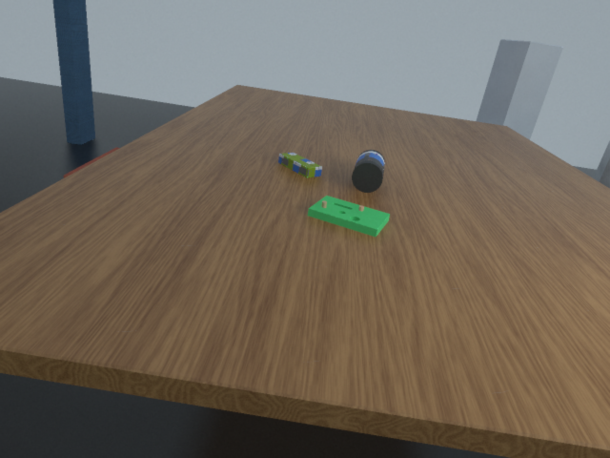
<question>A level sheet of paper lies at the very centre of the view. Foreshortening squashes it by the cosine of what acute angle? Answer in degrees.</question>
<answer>65 deg</answer>
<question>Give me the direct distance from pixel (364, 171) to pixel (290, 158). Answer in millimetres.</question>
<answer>162 millimetres</answer>
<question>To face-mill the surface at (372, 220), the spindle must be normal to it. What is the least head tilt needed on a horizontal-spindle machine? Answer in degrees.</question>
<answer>90 deg</answer>
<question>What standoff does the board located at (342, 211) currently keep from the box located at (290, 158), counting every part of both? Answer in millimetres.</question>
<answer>117 millimetres</answer>
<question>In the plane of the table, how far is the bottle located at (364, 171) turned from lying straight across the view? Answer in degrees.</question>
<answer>78 deg</answer>
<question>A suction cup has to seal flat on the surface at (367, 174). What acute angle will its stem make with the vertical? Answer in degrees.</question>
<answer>90 deg</answer>
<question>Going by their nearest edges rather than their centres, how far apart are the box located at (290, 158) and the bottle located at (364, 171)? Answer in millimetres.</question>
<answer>63 millimetres</answer>
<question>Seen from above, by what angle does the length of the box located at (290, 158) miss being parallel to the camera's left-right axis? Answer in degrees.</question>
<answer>51 deg</answer>
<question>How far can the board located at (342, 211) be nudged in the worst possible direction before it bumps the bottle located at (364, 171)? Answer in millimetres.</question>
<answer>93 millimetres</answer>
